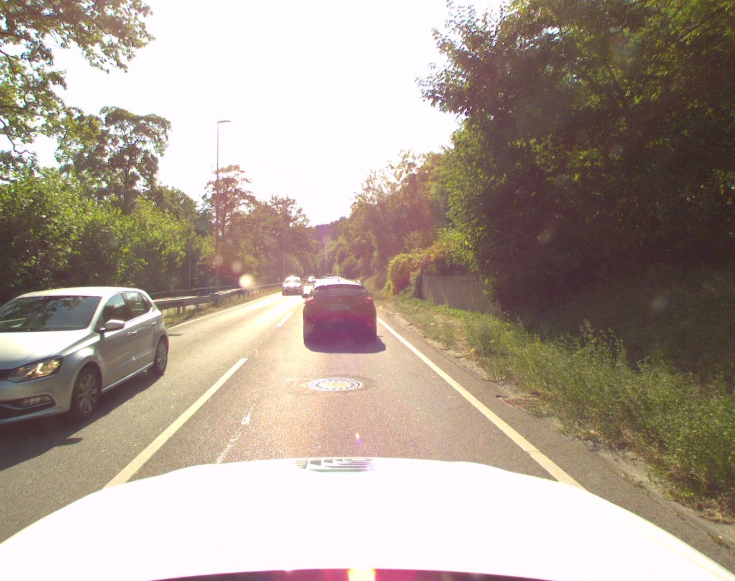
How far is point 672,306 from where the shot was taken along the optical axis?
7.93m

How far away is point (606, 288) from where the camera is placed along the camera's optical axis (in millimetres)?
10293

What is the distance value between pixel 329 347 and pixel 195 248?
23202 mm

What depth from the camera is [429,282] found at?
24.7m

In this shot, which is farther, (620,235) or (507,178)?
(507,178)

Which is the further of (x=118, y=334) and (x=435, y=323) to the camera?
(x=435, y=323)

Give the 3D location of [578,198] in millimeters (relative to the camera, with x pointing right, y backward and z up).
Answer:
(4749, -11540, 2085)

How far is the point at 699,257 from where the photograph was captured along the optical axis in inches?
397

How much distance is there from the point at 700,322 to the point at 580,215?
19.2ft

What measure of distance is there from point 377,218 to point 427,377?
42900 millimetres

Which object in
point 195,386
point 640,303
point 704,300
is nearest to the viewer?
point 195,386

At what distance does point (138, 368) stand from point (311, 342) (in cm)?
487

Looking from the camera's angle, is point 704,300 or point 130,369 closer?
point 130,369

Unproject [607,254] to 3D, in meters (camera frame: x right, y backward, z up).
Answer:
(4.90, -10.54, 0.74)

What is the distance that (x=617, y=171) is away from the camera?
10787 mm

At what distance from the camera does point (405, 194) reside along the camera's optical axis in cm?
4996

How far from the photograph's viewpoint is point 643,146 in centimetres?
1042

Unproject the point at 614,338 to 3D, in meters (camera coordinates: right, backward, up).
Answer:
(3.91, -8.22, -0.75)

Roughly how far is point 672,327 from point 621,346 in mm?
760

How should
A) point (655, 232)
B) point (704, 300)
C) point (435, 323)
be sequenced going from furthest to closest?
1. point (435, 323)
2. point (655, 232)
3. point (704, 300)

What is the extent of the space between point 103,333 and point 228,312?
14.4 metres

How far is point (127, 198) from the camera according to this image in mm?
34184

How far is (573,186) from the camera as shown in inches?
464
